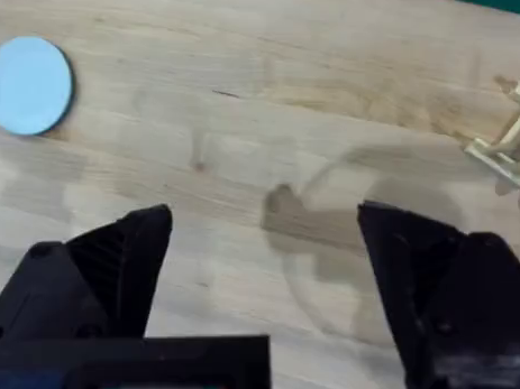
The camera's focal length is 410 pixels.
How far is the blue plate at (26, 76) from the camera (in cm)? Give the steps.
Physical size ≈ 11.3 cm
Edges: (27, 37), (27, 133)
Size in the image = 133 − 37 = 96 px
Distance = focal length × physical size ÷ size in the image = 410 × 11.3 ÷ 96 = 48.3 cm
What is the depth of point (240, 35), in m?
0.444
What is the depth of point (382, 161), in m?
0.420
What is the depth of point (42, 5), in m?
0.483
